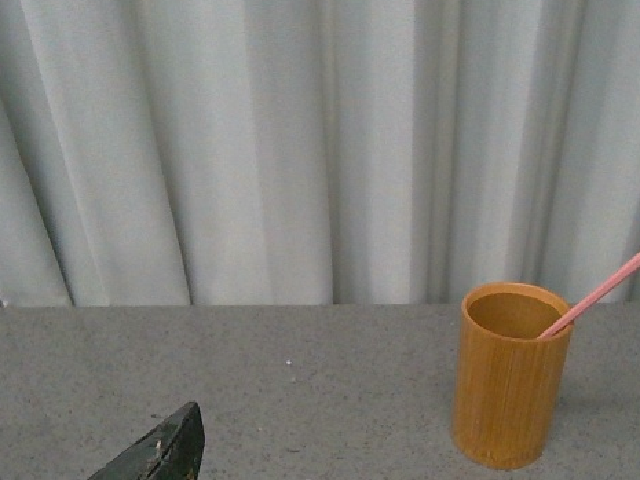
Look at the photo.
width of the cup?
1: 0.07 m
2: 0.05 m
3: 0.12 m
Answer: 1
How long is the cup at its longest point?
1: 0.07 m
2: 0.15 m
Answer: 2
